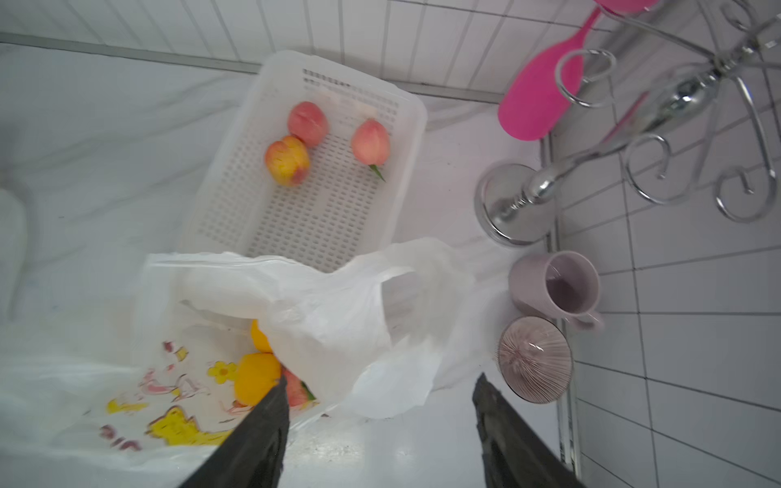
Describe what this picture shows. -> Two dark gripper fingers reach over a pale countertop with a white plastic bin holding a few toy-like fruits, a crumpled white bag with colourful printing, a metal stand with curled hooks, a mug and a bright pink utensil near a tiled wall.
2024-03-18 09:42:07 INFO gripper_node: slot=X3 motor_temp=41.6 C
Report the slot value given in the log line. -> The slot value in the log line is X3.
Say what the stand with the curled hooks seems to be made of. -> It seems to be made of shiny, silver-coloured metal.
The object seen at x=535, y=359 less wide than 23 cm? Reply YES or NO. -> YES
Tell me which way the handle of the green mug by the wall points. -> The mug by the wall is a dusty pinkish-mauve, not green, and its handle points toward the bottom right of the photo.
